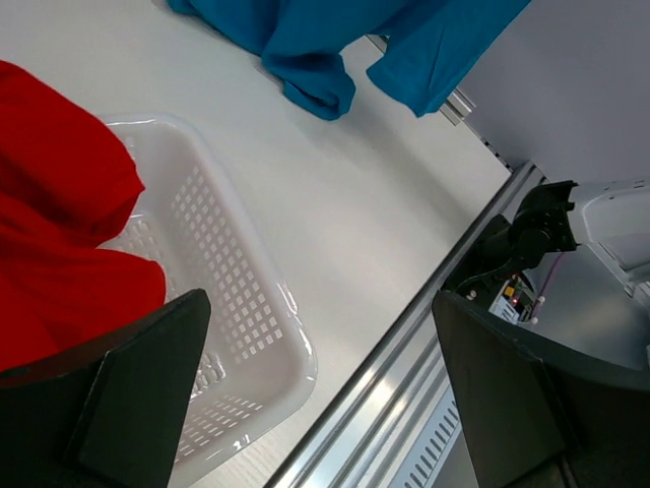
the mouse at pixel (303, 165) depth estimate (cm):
not visible
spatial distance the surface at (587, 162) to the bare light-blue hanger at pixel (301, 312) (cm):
bare light-blue hanger not found
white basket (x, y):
(239, 306)
